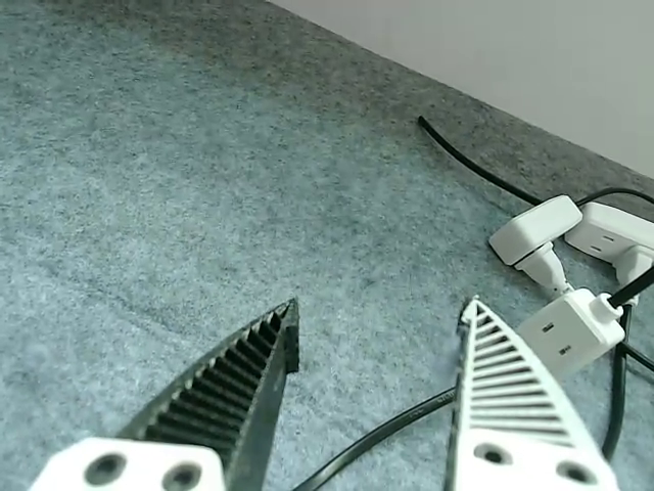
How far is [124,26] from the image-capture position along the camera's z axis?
0.337 meters

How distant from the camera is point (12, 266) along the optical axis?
0.688ft

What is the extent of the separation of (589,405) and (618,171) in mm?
226

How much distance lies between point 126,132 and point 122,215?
0.064 m

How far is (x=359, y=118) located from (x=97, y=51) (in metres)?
0.184

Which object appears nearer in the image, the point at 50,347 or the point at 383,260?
the point at 50,347

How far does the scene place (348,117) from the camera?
0.336 meters

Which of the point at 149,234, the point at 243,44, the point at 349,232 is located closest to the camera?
the point at 149,234

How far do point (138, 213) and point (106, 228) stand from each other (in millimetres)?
18

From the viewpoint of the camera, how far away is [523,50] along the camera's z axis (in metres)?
0.354

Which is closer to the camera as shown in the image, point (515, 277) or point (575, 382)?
point (575, 382)

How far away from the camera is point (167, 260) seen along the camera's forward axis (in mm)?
230

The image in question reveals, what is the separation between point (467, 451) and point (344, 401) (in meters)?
0.137

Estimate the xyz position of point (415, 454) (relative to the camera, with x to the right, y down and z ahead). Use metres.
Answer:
(0.038, 0.090, 0.202)

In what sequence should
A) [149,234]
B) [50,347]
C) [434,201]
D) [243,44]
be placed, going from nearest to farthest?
1. [50,347]
2. [149,234]
3. [434,201]
4. [243,44]

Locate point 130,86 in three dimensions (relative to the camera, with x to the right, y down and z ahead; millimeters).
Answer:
(-128, -103, 300)

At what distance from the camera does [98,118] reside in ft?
0.907

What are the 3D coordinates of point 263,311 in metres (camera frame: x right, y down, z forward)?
(-0.032, 0.032, 0.225)

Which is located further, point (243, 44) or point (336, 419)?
point (243, 44)

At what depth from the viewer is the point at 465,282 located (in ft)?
0.878

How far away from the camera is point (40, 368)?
0.612 ft

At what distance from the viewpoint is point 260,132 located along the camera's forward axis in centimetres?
30.3

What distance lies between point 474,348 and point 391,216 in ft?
0.602
